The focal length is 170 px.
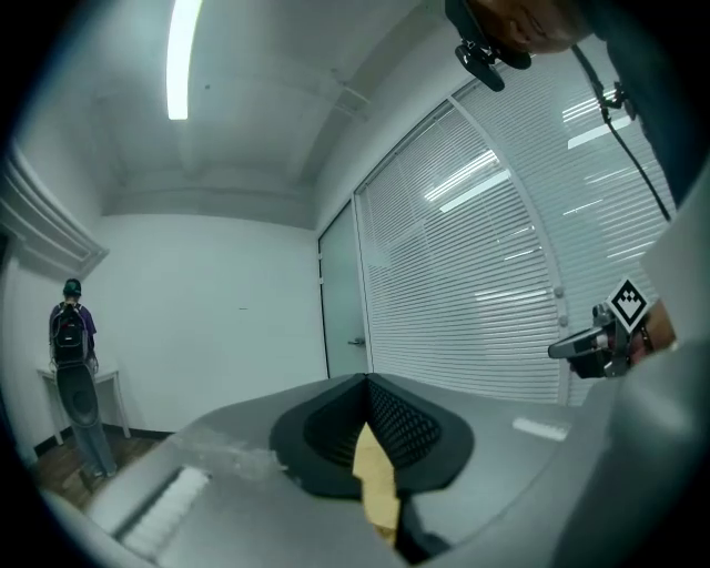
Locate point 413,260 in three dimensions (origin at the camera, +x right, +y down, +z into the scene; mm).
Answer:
(319, -145, 920)

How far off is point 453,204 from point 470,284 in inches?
15.66

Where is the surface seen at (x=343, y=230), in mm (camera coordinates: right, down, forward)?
(-133, -536, 1570)

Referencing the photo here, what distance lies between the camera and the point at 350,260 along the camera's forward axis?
4.801 feet

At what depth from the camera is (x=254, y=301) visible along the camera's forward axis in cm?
160.6

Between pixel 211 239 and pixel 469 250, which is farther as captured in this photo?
pixel 211 239

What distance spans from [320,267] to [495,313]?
1.84m

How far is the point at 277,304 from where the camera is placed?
1.73 meters

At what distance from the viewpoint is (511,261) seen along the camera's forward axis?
508 mm

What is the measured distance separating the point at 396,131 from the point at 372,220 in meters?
0.69

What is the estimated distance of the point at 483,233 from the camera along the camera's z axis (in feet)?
1.97

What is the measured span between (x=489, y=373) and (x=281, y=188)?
2764mm

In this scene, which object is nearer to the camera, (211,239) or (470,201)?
(470,201)

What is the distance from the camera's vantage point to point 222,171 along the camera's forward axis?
1.60 meters

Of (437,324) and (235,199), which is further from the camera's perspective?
(235,199)

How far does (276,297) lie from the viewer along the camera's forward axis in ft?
5.70

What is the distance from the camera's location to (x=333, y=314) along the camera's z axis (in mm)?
1719

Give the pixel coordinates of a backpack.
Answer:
(72, 332)
